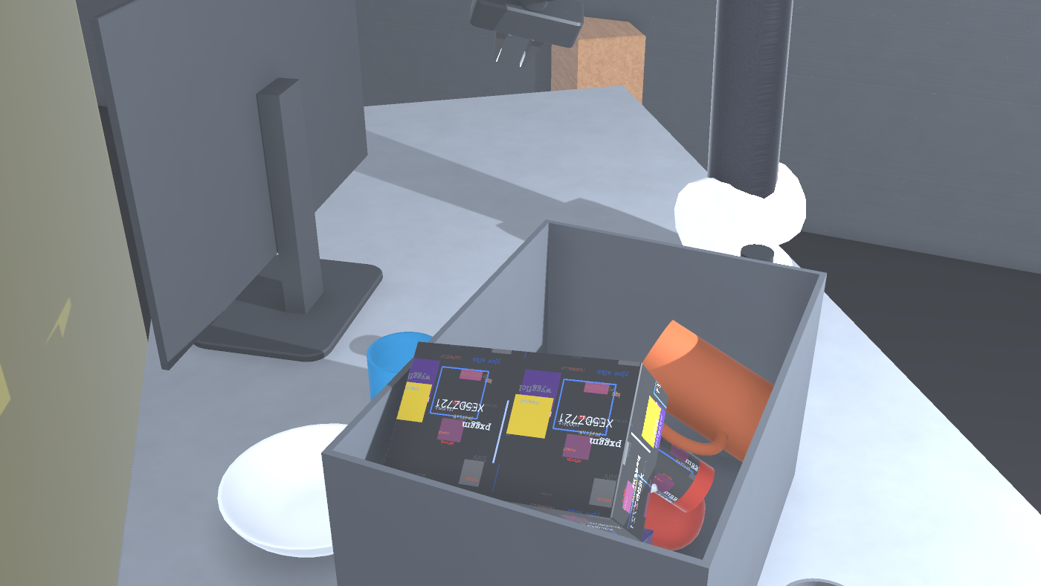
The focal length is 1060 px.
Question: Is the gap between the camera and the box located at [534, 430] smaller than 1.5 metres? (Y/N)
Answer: Y

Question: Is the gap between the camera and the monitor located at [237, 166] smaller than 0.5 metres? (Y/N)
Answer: N

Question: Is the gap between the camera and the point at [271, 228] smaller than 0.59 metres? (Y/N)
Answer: N

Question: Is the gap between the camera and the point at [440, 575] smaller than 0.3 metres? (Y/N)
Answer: N

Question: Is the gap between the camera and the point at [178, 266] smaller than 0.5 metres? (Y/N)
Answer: N

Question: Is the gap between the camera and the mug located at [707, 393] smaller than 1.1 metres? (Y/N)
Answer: Y

